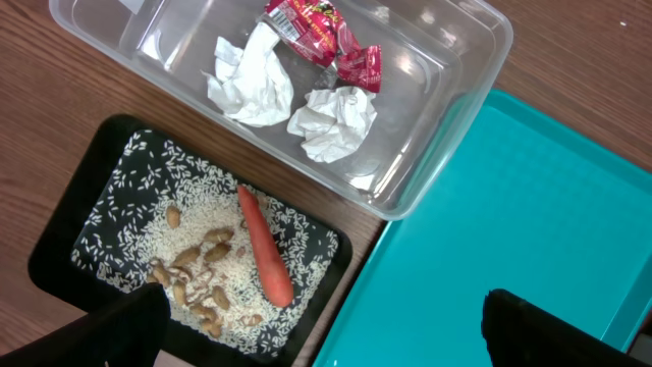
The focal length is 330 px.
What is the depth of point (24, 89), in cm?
33.9
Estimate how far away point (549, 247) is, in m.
0.37
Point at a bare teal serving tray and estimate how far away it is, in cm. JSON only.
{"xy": [528, 224], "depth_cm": 36.8}
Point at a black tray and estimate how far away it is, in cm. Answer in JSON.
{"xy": [59, 278], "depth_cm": 34.3}
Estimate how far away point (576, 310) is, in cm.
37.4
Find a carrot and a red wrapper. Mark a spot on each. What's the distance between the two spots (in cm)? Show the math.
Carrot: pixel (275, 276), depth ≈ 32.8 cm
Red wrapper: pixel (309, 23), depth ≈ 31.7 cm
Gap across the image ≈ 24.8 cm
Depth gap = 32.8 − 31.7 = 1.1 cm
Straight-line distance = √(gap across the image² + depth gap²) = √(24.8² + 1.1²) = 24.8 cm
